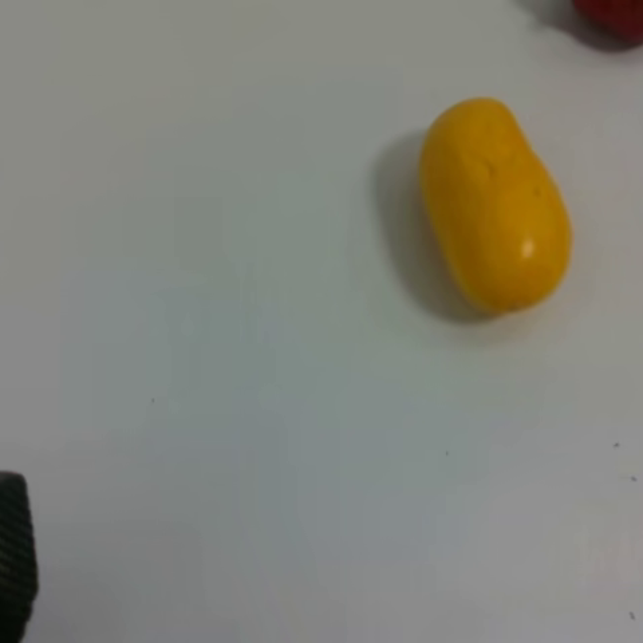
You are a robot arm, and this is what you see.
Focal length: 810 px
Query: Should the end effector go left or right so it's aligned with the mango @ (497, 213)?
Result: Right
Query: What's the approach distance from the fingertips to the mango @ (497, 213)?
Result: 24.6 cm
